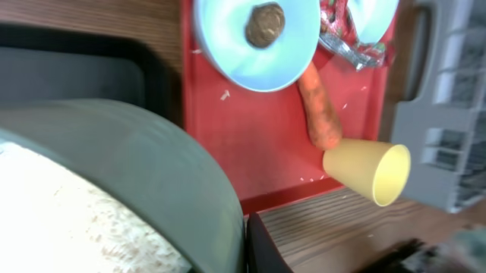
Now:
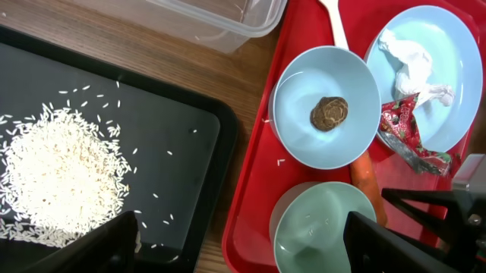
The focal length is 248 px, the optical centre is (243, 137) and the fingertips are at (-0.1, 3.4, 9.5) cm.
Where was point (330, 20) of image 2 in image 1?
out of view
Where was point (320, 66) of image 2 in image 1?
out of view
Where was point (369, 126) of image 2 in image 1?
[310, 30]
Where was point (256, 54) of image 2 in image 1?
out of view
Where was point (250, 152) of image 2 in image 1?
[190, 95]
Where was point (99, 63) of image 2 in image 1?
out of view
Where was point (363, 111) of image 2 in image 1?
[301, 14]
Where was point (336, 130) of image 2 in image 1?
[276, 43]
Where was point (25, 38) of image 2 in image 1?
out of view
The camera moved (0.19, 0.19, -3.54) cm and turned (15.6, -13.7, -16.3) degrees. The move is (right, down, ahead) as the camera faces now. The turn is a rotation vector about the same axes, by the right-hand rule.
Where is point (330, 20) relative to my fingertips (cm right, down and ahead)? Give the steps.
In image 1: out of view, so can't triangulate
Depth ≈ 27.5 cm
Right of the camera = (x - centre x) · depth / focal length = (330 - 243) · 27.5 / 248 = 9.6 cm
Down from the camera = (y - centre y) · depth / focal length = (20 - 137) · 27.5 / 248 = -13.0 cm
From the fingertips = (right, down, depth) - fingertips = (9.6, -13.0, 27.5) - (-0.1, 3.4, 9.5) = (9.7, -16.4, 18.0) cm
Would closing now pinch that exact spot? no
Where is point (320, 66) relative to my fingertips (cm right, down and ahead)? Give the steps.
In image 1: out of view, so can't triangulate
Depth ≈ 26.2 cm
Right of the camera = (x - centre x) · depth / focal length = (320 - 243) · 26.2 / 248 = 8.1 cm
Down from the camera = (y - centre y) · depth / focal length = (66 - 137) · 26.2 / 248 = -7.5 cm
From the fingertips = (right, down, depth) - fingertips = (8.1, -7.5, 26.2) - (-0.1, 3.4, 9.5) = (8.2, -10.9, 16.7) cm
Would closing now pinch that exact spot? no
